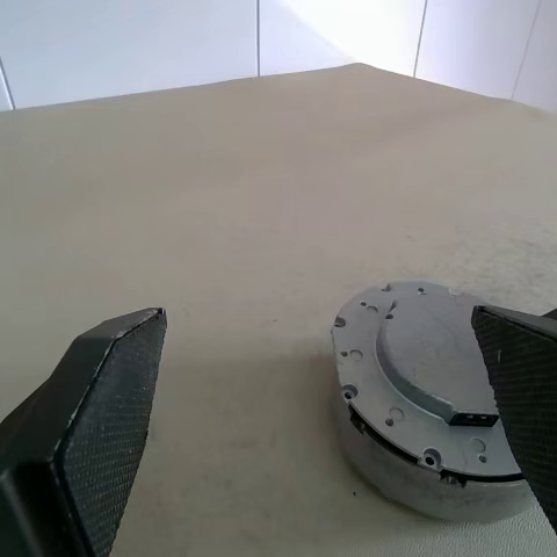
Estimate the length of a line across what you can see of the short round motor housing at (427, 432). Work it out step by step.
Physical span ~ 9.7 cm
Endpoints: (388, 284), (450, 519)
Span in the image = sqrt((450 - 388)**2 + (519 - 284)**2) = 243 px
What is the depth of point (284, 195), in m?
0.380
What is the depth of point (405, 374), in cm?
16.3
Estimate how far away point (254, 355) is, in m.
0.227
